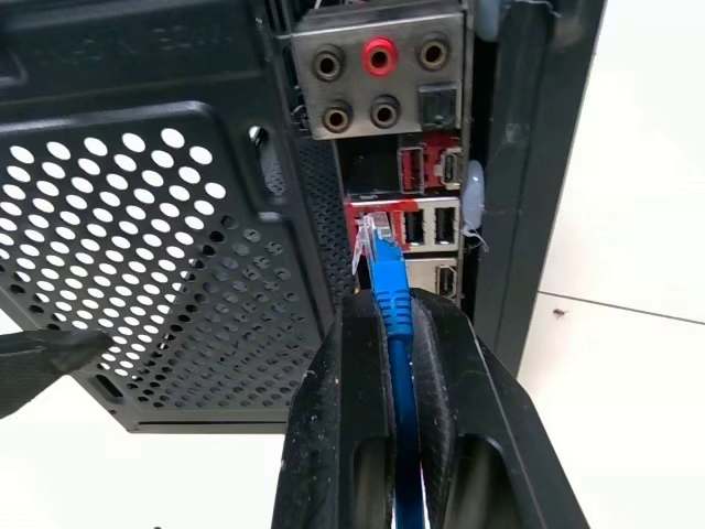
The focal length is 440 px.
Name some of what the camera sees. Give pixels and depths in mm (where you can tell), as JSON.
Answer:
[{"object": "blue ethernet cable", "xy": [394, 314]}, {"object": "connector strip", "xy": [431, 227], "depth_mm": 129}]

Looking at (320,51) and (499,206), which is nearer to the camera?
(320,51)

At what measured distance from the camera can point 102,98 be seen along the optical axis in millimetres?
102

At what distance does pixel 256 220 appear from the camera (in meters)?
0.126

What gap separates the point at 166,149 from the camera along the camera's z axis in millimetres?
110

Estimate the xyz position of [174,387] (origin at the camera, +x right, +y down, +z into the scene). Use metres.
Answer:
(-0.076, 0.055, 0.193)

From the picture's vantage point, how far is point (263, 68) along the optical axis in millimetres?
97

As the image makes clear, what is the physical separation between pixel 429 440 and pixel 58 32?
0.362 feet

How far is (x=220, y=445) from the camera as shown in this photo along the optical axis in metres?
0.217

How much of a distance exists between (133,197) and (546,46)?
11.0 cm

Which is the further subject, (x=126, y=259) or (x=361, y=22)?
(x=126, y=259)

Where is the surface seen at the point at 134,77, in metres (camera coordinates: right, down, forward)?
(-0.048, -0.042, 0.098)

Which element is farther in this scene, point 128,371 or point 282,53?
point 128,371

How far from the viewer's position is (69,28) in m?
0.092

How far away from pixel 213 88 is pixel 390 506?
9.2cm

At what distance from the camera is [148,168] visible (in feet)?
0.376

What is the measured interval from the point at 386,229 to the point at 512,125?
1.61 inches

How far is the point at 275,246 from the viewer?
133 mm
